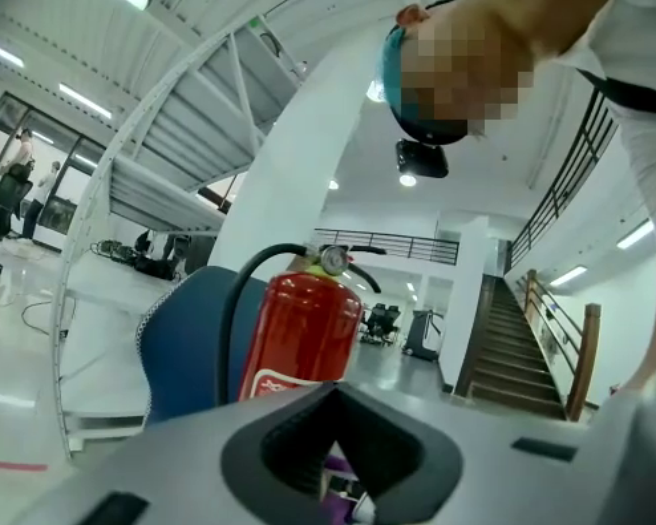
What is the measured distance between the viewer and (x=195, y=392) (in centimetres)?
30.8

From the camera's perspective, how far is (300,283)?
195 millimetres

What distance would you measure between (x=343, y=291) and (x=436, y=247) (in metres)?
5.965

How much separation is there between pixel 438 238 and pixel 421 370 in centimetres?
478.3

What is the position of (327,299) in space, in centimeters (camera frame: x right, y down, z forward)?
(-0.1, 3.6, 18.9)

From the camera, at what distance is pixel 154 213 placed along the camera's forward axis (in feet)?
3.161

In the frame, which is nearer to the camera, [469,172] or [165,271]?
[165,271]

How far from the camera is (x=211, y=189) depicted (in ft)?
17.765

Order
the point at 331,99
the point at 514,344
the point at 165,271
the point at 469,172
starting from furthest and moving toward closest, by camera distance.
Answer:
1. the point at 469,172
2. the point at 514,344
3. the point at 165,271
4. the point at 331,99

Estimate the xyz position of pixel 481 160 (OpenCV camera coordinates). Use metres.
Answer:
(3.781, -2.667, 4.040)

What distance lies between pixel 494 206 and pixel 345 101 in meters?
5.897

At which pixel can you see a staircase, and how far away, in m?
(510,356), 1.701 m

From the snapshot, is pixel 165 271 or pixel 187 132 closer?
pixel 187 132

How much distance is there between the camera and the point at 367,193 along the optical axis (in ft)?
21.879

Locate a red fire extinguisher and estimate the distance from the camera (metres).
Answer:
(302, 335), 0.178 metres

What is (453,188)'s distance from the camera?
202.99 inches

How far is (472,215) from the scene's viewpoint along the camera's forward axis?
5.124m

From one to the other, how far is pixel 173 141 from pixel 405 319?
6.995 meters

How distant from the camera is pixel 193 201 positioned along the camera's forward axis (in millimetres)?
582
